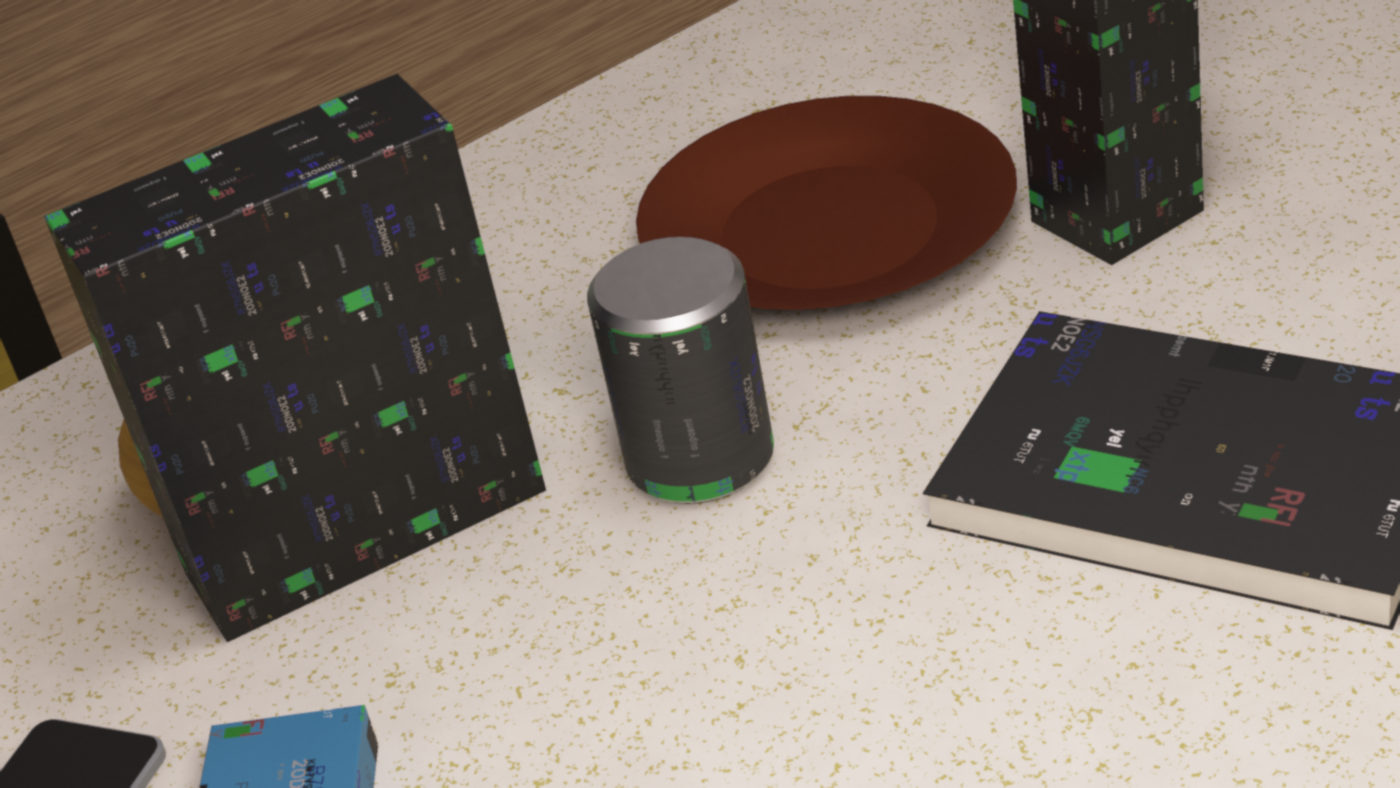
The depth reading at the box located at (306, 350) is 1.018 m.
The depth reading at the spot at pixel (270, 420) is 1.026 m.
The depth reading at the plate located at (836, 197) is 1.286 m.
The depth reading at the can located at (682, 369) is 1.047 m.
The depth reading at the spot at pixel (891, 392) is 1.145 m.
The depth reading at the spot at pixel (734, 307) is 1.047 m.
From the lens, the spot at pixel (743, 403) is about 1.075 m away.
